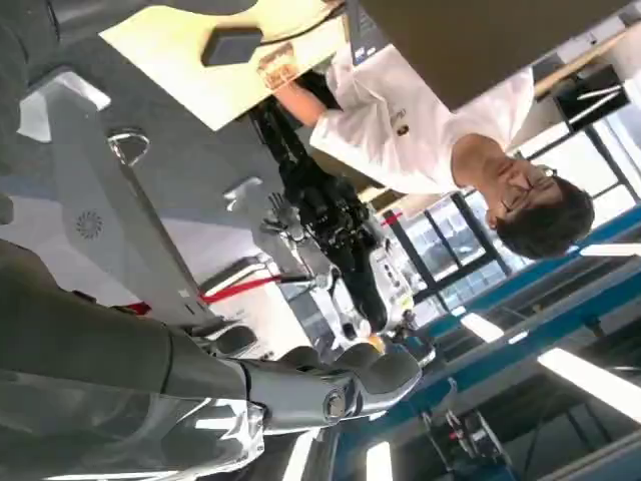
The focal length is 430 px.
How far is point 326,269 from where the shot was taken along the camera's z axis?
2195 mm

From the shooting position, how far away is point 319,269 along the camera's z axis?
219.6cm

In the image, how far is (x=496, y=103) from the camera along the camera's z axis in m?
1.137

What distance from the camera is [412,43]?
46.9 centimetres

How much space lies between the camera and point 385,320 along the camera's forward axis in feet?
7.175

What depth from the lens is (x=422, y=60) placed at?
461 mm

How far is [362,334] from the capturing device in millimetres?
2144

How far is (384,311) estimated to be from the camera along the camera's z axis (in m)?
2.186
